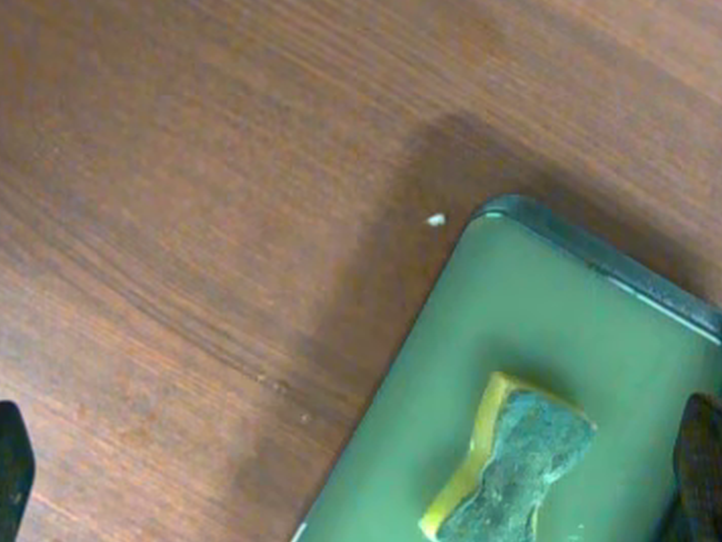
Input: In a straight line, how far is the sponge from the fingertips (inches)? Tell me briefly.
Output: 10.8 in in a straight line.
